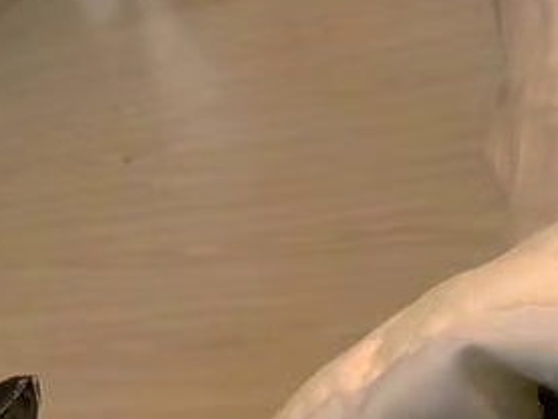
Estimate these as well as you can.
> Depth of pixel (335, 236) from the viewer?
Around 96.9 cm.
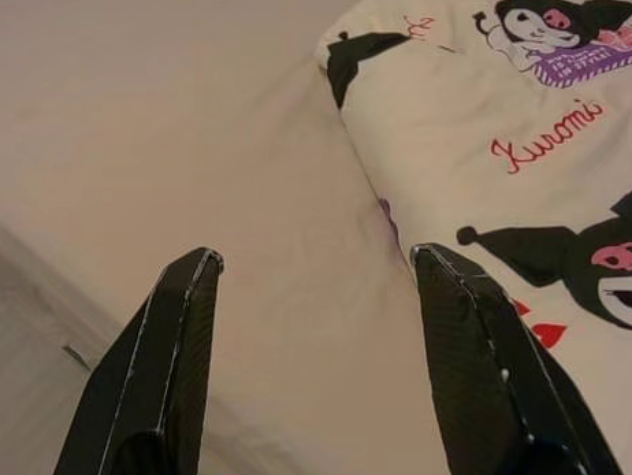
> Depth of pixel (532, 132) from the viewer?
Around 61.9 cm.
